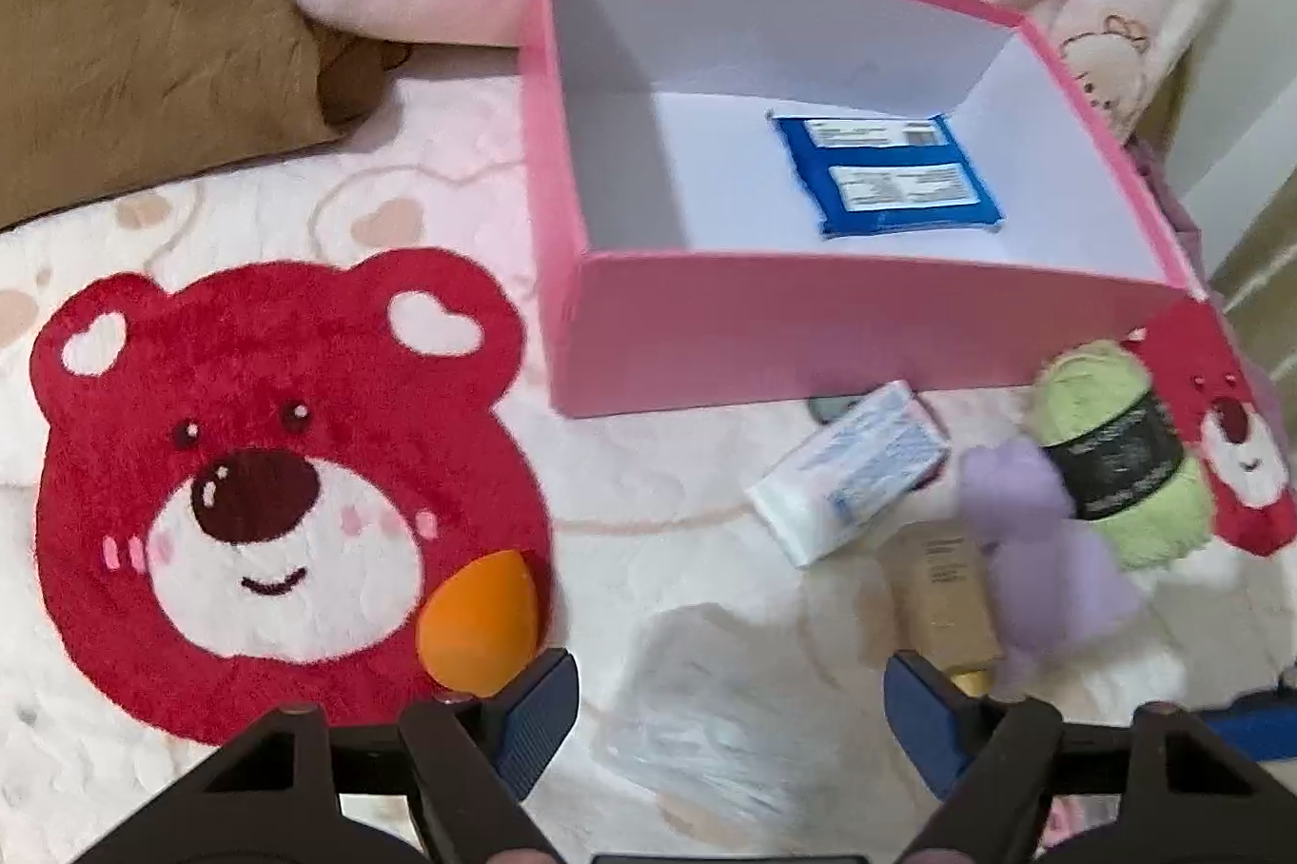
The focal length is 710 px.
straight-line distance the pink box near (689,276) to the smooth egg-shaped orange sponge near (478,629) (centimeters) = 13.0
the white packet near (821,496) aperture needed (centimeters) = 4.2
the pink box range from camera (centimeters) = 20.5
the purple plush near (1059,590) range from camera (centimeters) = 28.7
